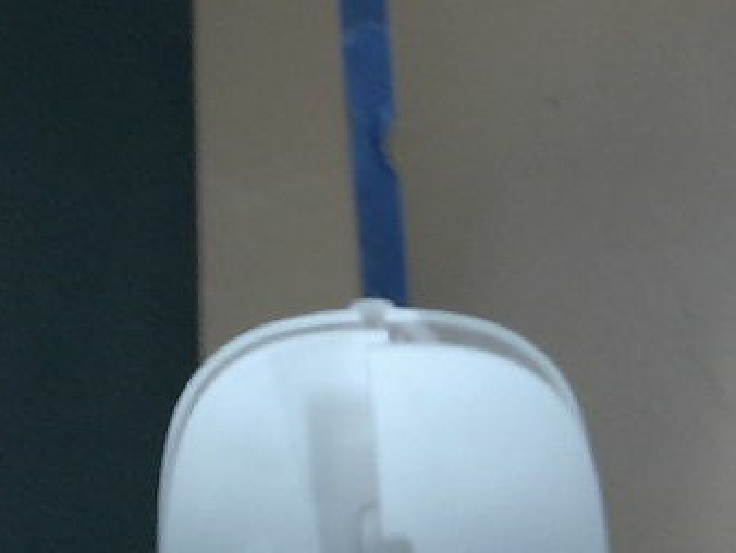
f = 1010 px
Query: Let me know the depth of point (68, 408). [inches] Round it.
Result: 8 inches
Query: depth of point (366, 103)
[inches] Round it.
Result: 8 inches
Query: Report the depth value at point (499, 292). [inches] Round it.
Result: 9 inches
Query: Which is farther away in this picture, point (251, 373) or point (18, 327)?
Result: point (18, 327)
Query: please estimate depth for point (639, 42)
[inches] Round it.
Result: 9 inches
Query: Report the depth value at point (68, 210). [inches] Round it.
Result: 8 inches
